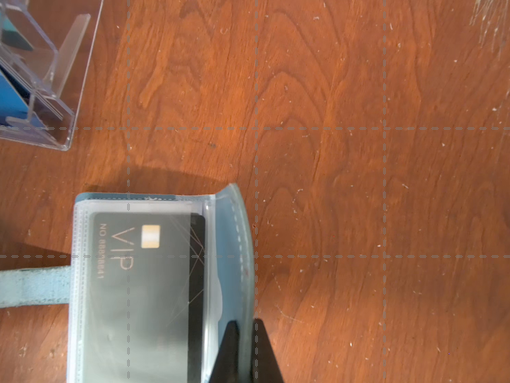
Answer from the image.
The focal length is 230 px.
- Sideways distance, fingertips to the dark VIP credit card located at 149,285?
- Left by 0.046 meters.
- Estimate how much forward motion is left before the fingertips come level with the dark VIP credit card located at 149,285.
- ~0.025 meters.
